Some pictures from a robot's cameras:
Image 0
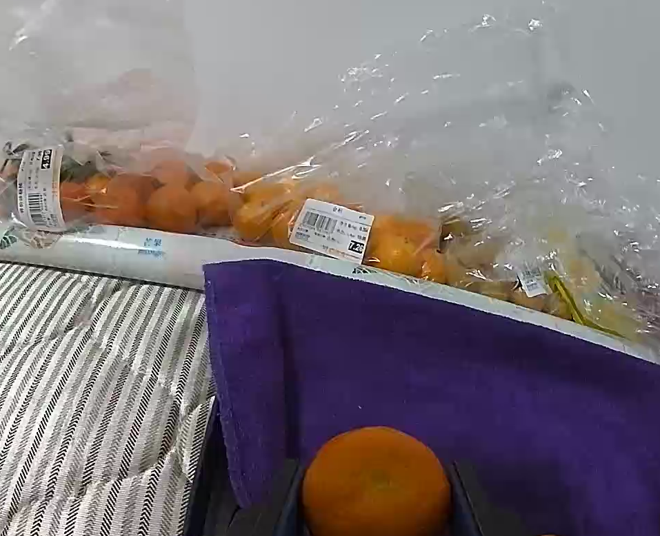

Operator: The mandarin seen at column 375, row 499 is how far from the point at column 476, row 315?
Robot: approx. 174 mm
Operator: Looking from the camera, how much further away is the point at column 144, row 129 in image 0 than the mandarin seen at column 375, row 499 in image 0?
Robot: approx. 200 mm
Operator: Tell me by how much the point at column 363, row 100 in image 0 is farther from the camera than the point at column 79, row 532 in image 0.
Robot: approx. 184 mm
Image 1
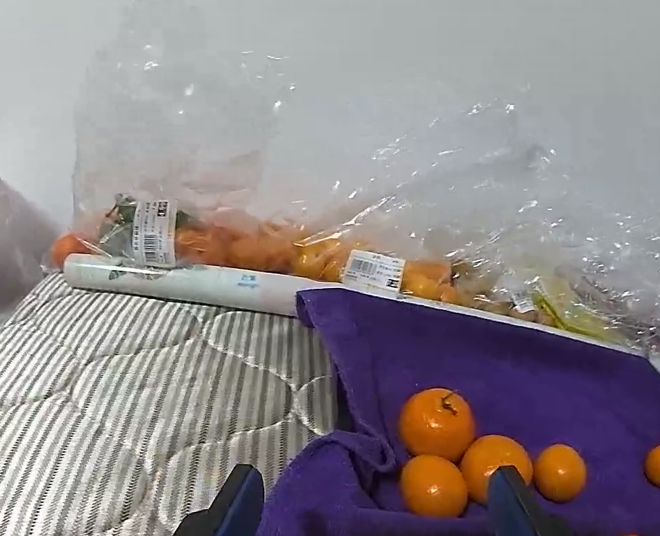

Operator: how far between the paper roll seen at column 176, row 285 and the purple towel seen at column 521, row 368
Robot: approx. 301 mm
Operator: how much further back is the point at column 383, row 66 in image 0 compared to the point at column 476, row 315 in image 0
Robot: approx. 51 mm
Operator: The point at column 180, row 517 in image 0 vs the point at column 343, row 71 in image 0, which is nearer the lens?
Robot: the point at column 180, row 517 in image 0
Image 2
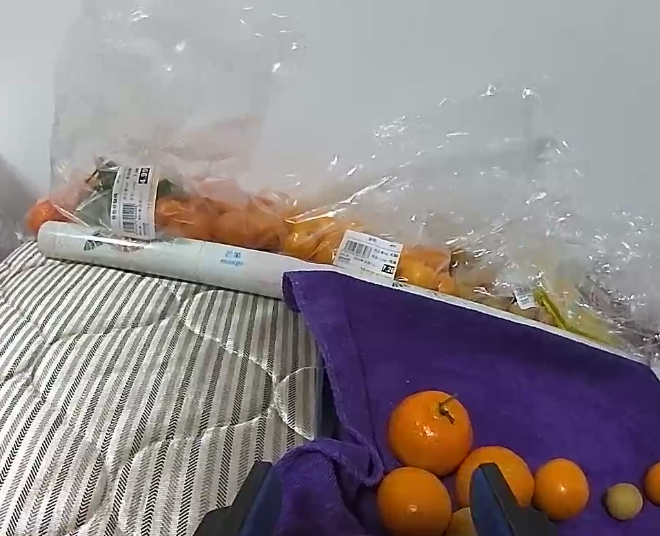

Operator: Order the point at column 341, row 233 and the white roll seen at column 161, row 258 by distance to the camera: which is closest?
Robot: the white roll seen at column 161, row 258
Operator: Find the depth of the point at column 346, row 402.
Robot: approx. 199 mm
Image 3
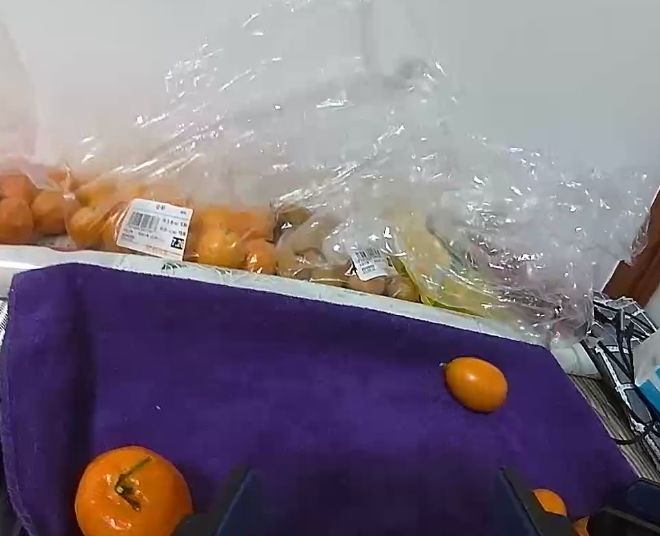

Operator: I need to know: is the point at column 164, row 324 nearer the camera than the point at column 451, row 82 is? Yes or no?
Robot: yes
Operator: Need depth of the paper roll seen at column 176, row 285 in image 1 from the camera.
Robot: approx. 338 mm
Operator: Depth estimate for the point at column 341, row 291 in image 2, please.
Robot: approx. 287 mm
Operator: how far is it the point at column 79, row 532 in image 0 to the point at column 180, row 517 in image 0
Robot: approx. 44 mm
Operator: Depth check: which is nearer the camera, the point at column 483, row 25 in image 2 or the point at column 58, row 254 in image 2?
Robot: the point at column 58, row 254 in image 2
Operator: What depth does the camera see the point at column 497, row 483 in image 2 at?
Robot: approx. 88 mm
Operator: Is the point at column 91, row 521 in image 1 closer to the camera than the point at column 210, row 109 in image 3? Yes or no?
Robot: yes
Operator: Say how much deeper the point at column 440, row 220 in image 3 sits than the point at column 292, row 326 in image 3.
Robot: approx. 102 mm
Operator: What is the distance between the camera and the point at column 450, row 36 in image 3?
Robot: approx. 354 mm
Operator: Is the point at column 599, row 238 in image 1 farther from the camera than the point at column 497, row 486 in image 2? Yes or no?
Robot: yes
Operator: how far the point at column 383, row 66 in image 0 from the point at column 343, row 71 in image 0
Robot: approx. 38 mm
